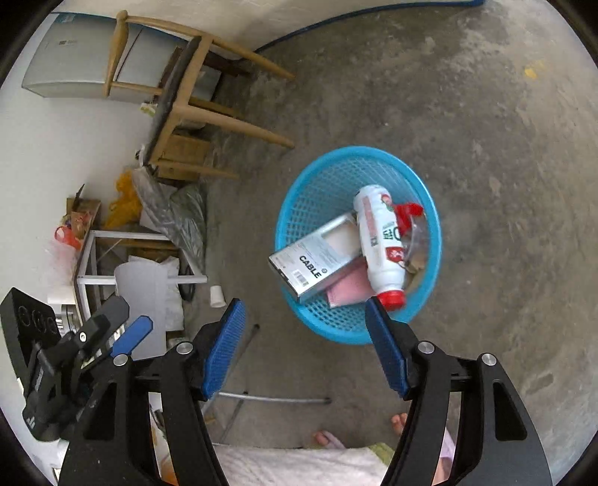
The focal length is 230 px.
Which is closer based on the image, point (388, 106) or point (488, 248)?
point (488, 248)

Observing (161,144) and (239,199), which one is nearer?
(161,144)

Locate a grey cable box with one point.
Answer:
[318,257]

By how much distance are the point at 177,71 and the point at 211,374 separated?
0.714 meters

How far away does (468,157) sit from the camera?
0.333 m

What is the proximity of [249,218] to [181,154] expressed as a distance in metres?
0.763

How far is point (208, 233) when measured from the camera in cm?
113.2

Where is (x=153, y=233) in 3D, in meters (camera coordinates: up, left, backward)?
(0.100, 1.064, -1.393)

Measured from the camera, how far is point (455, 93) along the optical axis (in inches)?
12.98

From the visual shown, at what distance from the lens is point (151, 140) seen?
547 millimetres

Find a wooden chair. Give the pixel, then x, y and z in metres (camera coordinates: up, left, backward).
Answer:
[186, 108], at (0.321, 0.269, -0.415)

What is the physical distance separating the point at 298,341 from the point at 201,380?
62.3cm

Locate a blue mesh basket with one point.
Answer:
(318, 183)

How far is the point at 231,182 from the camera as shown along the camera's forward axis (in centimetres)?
97.0

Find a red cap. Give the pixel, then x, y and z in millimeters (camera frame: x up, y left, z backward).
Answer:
(391, 300), at (-59, -97, -234)

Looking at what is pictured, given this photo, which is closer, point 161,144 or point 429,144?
point 429,144

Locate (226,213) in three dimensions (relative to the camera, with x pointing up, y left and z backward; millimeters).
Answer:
(150, 343, -992)

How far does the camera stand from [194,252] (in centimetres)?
112.1

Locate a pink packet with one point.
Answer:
(349, 289)

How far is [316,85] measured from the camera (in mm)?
621

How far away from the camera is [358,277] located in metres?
0.312

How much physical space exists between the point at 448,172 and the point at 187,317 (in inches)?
65.14
